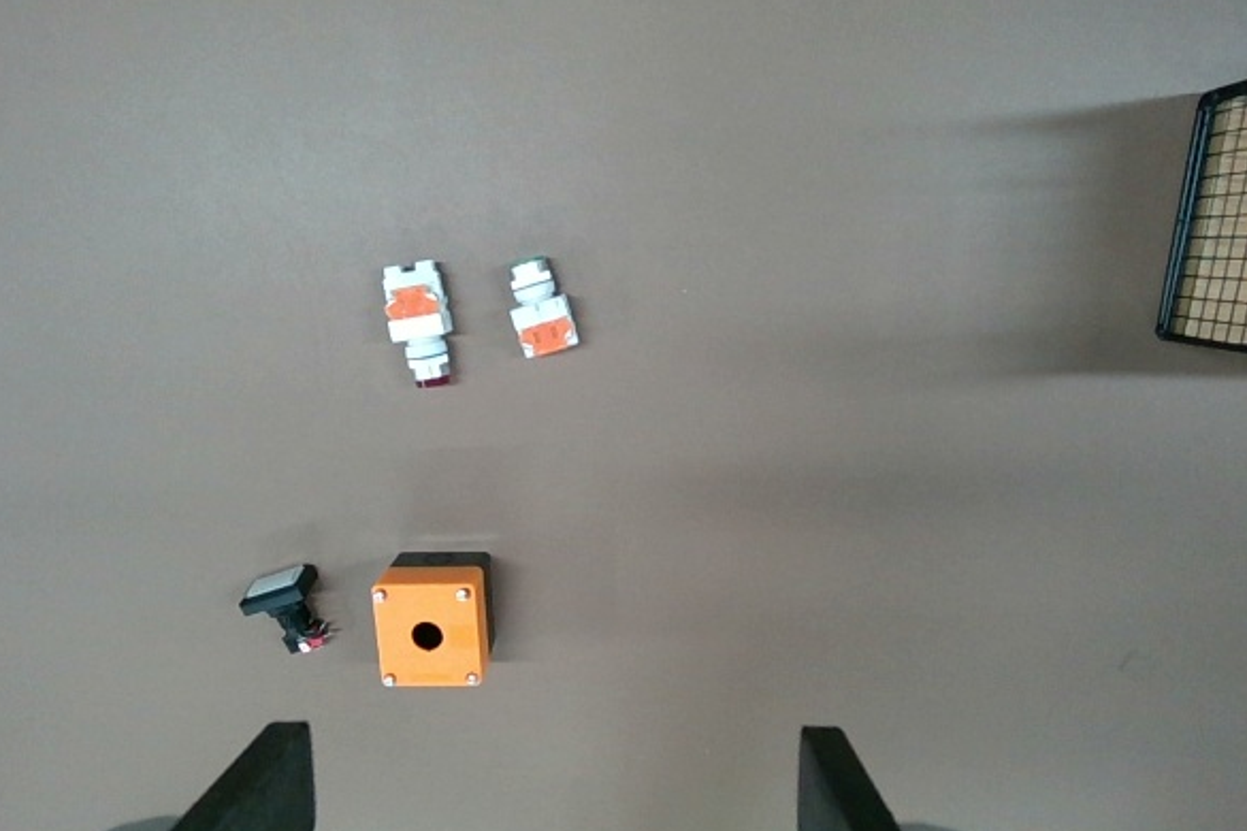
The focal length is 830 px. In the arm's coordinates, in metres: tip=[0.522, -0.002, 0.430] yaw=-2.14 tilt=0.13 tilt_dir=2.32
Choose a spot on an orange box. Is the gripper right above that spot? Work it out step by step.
Orange box: at (433, 599)
Spot straight below the gripper: (612, 418)
Offset right in the picture ≈ -0.123 m
Offset up in the picture ≈ -0.114 m
Picture right, in the arm's axes = (cos(yaw), sin(yaw)) = (cos(-2.14), sin(-2.14)) = (-0.539, -0.842)
Picture up, in the arm's axes = (-sin(yaw), cos(yaw)) = (0.842, -0.539)
Move = offset right × picture right + offset up × picture up = -0.123 × (-0.539, -0.842) + (-0.114) × (0.842, -0.539) = (-0.030, 0.165) m
Target = tip + move = (0.522, -0.002) + (-0.030, 0.165) = (0.492, 0.163) m
Distance to move = √((-0.030)² + 0.165²) = 0.168 m
Lined up (within 0.02 m)? 0.168 ≥ 0.02, so no
